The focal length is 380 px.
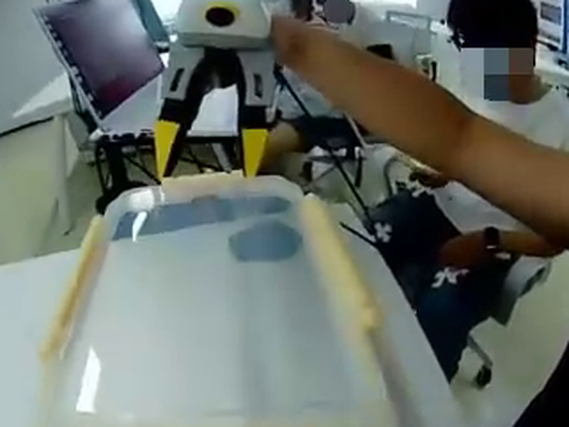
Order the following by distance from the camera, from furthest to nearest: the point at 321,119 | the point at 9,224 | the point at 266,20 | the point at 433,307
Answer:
the point at 9,224 > the point at 321,119 > the point at 433,307 > the point at 266,20

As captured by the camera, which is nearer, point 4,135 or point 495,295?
point 495,295

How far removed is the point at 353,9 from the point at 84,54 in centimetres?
223.9

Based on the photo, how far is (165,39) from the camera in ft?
3.969

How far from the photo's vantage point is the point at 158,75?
756 millimetres

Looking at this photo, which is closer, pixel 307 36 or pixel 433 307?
pixel 307 36

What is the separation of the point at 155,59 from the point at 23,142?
372.4 cm

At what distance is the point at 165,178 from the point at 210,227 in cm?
6.4

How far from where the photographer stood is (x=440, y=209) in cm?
96.0

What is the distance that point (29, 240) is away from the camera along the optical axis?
1.846m

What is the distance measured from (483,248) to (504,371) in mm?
732

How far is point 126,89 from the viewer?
2.012ft

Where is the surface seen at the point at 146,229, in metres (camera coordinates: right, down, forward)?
(-0.092, 0.009, 0.238)

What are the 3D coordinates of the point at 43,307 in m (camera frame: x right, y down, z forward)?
(-0.336, 0.124, 0.434)

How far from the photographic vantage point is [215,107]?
620 mm

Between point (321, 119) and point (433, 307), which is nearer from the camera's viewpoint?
point (433, 307)

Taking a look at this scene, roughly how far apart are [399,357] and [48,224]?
222.6 centimetres

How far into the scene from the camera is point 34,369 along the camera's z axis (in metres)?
0.347

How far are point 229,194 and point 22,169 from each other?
3.400 m

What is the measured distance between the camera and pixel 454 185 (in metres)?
0.957

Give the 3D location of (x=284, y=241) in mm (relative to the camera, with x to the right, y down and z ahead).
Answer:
(0, 17, 222)

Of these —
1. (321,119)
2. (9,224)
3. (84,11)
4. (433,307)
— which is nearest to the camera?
(84,11)

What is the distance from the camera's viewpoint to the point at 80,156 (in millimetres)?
2698
